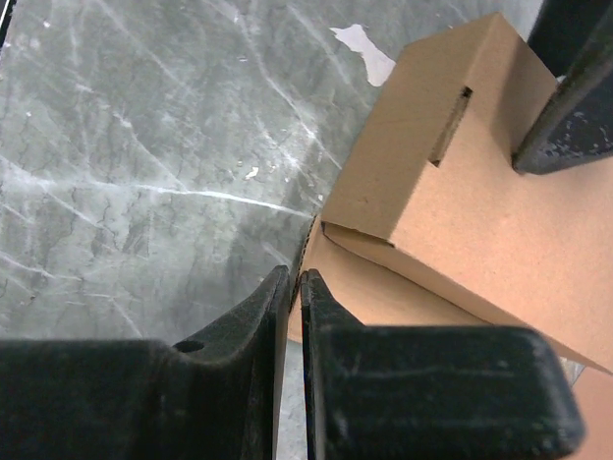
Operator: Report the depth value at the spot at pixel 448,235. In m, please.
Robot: 0.138
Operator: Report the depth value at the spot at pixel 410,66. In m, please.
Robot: 0.166
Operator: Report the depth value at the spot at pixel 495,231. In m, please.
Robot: 0.148
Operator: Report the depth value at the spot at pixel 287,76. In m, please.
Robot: 0.158
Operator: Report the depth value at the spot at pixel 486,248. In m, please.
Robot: 0.147
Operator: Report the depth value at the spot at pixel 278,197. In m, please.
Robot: 0.165
